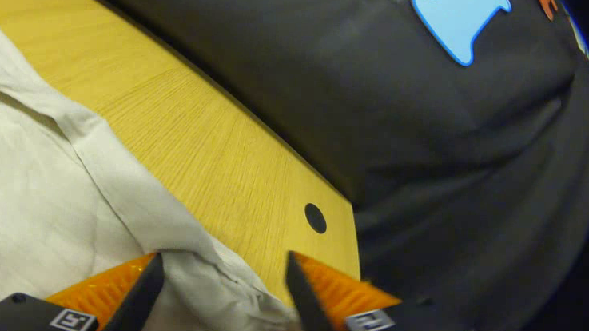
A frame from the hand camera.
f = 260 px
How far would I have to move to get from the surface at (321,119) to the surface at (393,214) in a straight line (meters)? 0.368
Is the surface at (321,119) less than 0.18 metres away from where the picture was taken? No
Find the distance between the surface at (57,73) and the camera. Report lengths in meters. 0.155
